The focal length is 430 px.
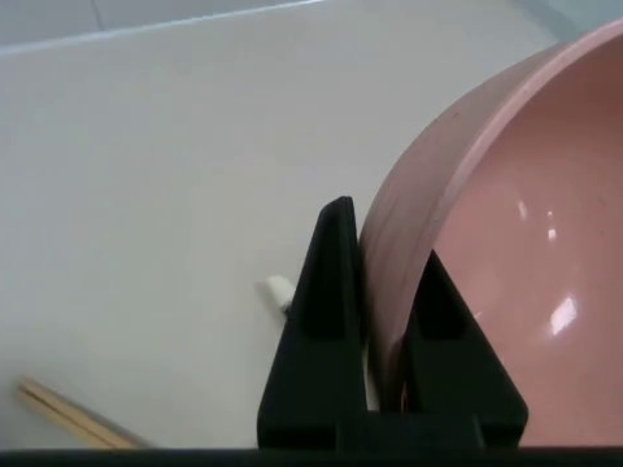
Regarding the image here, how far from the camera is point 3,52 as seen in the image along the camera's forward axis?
0.511 metres

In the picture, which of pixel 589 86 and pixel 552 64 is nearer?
pixel 552 64

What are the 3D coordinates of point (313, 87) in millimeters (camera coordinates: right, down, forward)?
(2, -188, 548)

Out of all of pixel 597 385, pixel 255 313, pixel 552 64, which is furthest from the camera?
pixel 255 313

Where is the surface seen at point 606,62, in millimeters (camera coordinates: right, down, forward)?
(76, -44, 105)

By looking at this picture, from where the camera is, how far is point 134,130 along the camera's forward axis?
47.1 cm

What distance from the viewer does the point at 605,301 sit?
153 mm

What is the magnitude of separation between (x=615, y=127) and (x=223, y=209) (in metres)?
0.349

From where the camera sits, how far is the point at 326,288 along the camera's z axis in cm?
8.7

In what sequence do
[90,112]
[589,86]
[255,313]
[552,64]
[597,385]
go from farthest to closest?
[90,112], [255,313], [597,385], [589,86], [552,64]

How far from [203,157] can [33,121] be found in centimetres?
18.2

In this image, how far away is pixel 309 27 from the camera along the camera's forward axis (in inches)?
24.44

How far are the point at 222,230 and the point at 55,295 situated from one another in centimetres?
14.7

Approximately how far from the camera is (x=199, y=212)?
0.422 meters

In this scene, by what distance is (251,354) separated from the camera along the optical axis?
34.8 cm

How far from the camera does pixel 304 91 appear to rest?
54.1 centimetres

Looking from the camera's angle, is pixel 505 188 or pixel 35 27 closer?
pixel 505 188

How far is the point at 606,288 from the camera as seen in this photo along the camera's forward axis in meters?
0.152

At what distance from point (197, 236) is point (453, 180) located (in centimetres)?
35.8

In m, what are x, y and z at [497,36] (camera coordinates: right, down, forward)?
(0.306, -0.324, 0.681)

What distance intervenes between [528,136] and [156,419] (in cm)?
30.8

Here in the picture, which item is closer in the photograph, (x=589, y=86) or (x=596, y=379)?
(x=589, y=86)

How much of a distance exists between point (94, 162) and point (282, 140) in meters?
0.195
